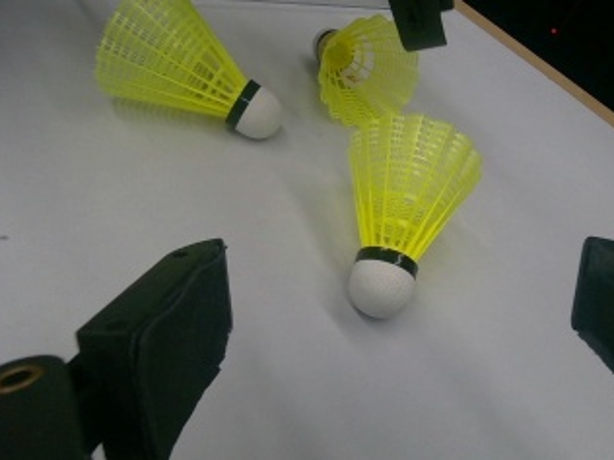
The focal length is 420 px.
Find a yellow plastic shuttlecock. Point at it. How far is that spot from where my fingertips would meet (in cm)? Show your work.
Where the fingertips would meet: pixel (399, 255), depth ≈ 11.2 cm
Yellow plastic shuttlecock: pixel (414, 158), depth ≈ 18.1 cm
Ahead = object depth − fingertip depth = 18.1 − 11.2 = 6.9 cm
Right of the fingertips ≈ 1.2 cm
Down from the fingertips ≈ -3.8 cm
Total distance = √(ahead² + right² + down²) = √(6.9² + 1.2² + (-3.8)²) = 8.0 cm
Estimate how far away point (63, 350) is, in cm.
13.5
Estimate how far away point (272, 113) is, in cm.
21.8
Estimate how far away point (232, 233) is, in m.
0.184
